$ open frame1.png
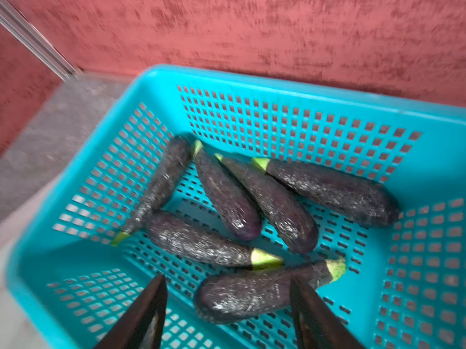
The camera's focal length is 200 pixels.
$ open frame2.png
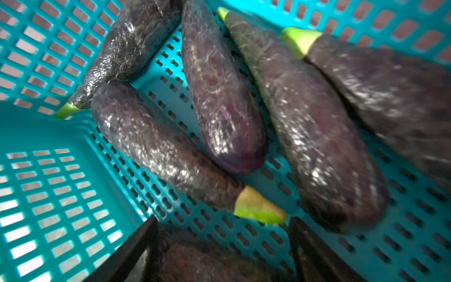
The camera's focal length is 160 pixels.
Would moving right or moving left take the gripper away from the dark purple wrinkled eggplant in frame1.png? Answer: left
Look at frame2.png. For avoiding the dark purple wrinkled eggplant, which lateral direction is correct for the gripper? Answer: right
